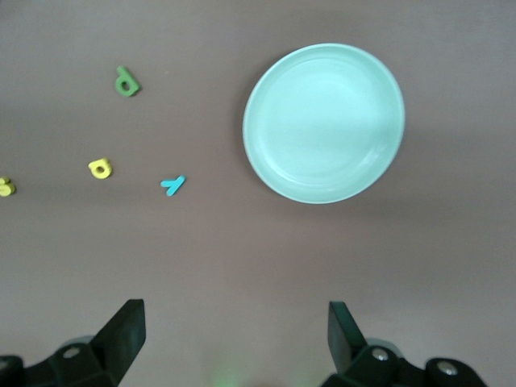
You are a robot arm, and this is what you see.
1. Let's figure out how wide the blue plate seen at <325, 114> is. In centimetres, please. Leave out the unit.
20
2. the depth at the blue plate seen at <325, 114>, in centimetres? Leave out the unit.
40
